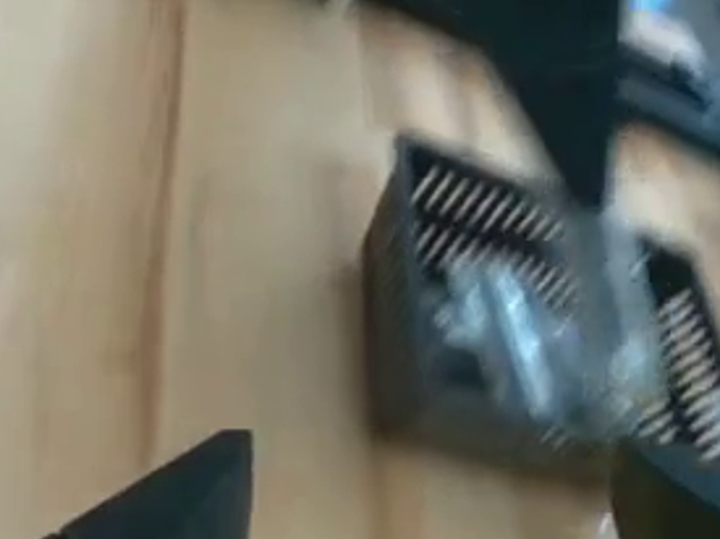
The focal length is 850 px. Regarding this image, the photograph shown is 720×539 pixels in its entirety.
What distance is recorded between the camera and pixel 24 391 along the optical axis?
0.769ft

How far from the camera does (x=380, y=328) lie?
0.953 feet

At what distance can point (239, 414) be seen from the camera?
0.266 m

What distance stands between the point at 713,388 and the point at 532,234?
0.306 ft

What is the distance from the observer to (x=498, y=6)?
191mm

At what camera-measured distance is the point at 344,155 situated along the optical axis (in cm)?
37.4

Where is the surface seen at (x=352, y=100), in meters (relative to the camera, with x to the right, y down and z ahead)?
(-0.003, -0.078, 0.401)

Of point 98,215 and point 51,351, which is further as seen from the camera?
point 98,215

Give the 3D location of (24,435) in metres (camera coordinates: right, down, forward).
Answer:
(-0.090, 0.045, 0.227)

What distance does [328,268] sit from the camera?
326 millimetres

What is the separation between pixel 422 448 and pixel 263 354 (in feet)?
0.211

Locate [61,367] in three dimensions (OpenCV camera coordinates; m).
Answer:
(-0.086, 0.028, 0.244)

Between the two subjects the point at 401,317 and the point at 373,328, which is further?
the point at 373,328

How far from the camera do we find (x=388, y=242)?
11.68 inches

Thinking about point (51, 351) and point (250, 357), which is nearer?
point (51, 351)

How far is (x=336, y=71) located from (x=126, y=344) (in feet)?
0.651

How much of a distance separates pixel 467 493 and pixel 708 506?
0.722 ft

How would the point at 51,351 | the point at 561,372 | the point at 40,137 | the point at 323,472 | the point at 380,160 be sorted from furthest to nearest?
the point at 380,160 → the point at 561,372 → the point at 40,137 → the point at 323,472 → the point at 51,351

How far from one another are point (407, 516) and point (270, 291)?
0.300 ft

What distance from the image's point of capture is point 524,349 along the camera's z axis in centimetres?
31.8

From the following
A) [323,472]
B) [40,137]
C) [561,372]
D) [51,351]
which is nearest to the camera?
[51,351]

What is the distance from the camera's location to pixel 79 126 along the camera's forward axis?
1.000 ft

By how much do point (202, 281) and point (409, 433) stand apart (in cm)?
8.7
